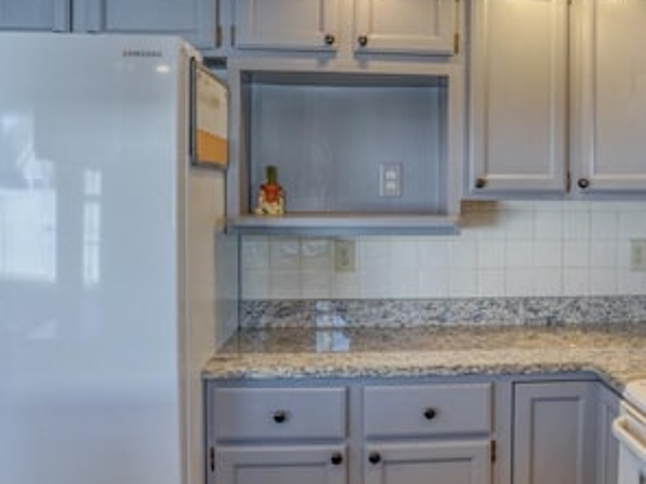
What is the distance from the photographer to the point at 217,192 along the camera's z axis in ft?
7.49

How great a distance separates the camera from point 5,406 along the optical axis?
199cm

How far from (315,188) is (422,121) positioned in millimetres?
468

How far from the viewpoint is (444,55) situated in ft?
7.56

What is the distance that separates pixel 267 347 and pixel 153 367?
48 centimetres

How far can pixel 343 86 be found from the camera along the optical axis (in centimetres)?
258

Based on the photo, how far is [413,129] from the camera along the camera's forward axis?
263cm

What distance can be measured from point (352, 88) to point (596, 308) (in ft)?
4.05

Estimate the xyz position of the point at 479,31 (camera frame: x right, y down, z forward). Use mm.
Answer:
(521, -706, 2298)

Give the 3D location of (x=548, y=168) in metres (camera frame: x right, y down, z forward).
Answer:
(0.76, -0.25, 2.30)

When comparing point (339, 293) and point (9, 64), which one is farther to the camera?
point (339, 293)

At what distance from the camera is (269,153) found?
2.67m

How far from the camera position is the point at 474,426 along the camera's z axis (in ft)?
6.81

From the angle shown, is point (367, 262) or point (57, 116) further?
point (367, 262)

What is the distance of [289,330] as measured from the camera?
2.63 metres

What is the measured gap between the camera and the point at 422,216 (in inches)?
93.0

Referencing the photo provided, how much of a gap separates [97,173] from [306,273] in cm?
96

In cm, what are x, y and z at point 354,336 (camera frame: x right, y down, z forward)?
(12, 32, 248)

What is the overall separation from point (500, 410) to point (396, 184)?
3.14ft

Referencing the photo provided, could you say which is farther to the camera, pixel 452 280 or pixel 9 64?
pixel 452 280

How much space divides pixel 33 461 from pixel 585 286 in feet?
6.00
